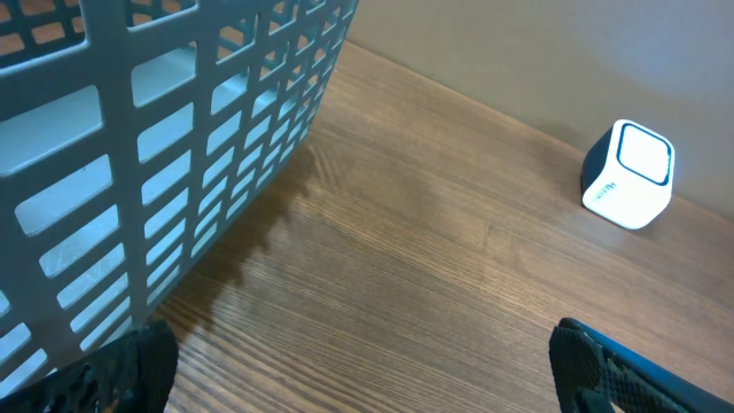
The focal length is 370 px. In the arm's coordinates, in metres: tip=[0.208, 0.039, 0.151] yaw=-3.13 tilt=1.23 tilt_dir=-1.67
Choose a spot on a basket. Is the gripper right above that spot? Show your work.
Basket: pixel (110, 233)
Going straight down, the gripper lands: below the image
Offset right in the image ~ -0.083 m
Offset up in the image ~ 0.039 m
Image right, in the arm's axes = (cos(yaw), sin(yaw)) = (cos(-3.13), sin(-3.13)) = (-1.000, -0.012)
Image up, in the arm's axes = (-sin(yaw), cos(yaw)) = (0.012, -1.000)
Move = offset right * image right + offset up * image up = -0.083 * (-1.000, -0.012) + 0.039 * (0.012, -1.000) = (0.083, -0.038) m
Goal = tip + move = (0.208, 0.039) + (0.083, -0.038) = (0.291, 0.001) m
Distance to move = sqrt(0.083**2 + (-0.038)**2) = 0.091 m
Lined up (within 0.02 m)? 0.091 >= 0.02, so no
